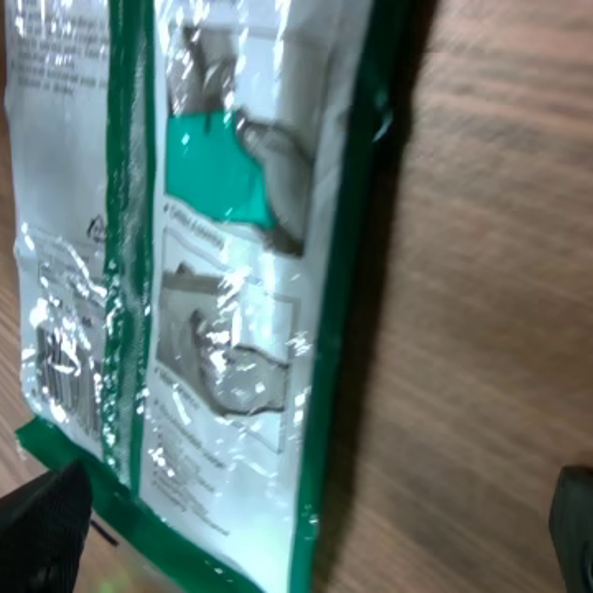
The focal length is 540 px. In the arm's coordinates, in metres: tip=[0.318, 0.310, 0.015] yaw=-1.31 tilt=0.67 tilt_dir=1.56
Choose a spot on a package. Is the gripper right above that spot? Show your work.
Package: at (183, 343)
Where the gripper would land: (401, 428)
Gap right in the image ≈ -0.053 m
Gap up in the image ≈ 0.012 m
Image right, in the arm's axes = (cos(yaw), sin(yaw)) = (cos(-1.31), sin(-1.31)) = (0.258, -0.966)
Image up, in the arm's axes = (-sin(yaw), cos(yaw)) = (0.966, 0.258)
Move = gap right * image right + gap up * image up = -0.053 * (0.258, -0.966) + 0.012 * (0.966, 0.258) = (-0.002, 0.054) m
New position = tip + move = (0.318, 0.310) + (-0.002, 0.054) = (0.316, 0.364) m
Distance to move = sqrt((-0.002)^2 + 0.054^2) = 0.054 m
Lined up (within 0.02 m)? 0.054 >= 0.02, so no
